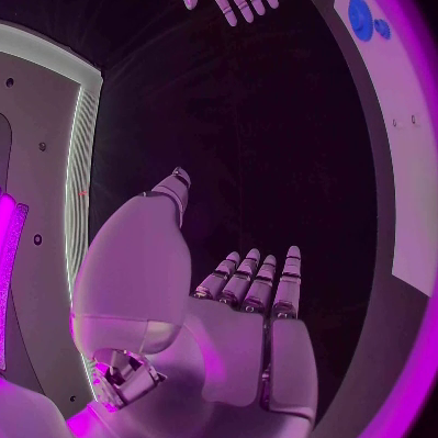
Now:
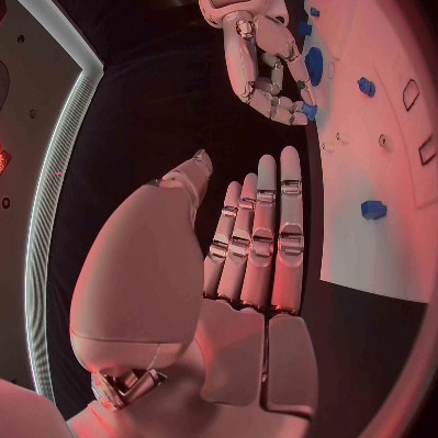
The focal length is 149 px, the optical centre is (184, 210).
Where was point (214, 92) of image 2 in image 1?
[225, 59]
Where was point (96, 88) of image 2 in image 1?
[99, 97]
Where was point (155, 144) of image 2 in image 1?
[174, 133]
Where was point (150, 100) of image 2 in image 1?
[158, 89]
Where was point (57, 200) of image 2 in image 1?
[87, 218]
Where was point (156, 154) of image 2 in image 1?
[178, 144]
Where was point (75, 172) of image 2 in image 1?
[98, 187]
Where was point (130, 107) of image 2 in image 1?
[138, 103]
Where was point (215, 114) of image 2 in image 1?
[233, 83]
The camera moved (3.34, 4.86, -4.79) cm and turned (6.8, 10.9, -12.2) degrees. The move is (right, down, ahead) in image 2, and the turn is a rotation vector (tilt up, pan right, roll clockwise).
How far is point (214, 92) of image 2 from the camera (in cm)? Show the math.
In image 1: (225, 59)
Lens distortion: too large to triangulate
Depth ≈ 74.4 cm
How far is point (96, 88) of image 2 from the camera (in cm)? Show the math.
In image 1: (99, 97)
Lens distortion: too large to triangulate
Depth ≈ 120.6 cm
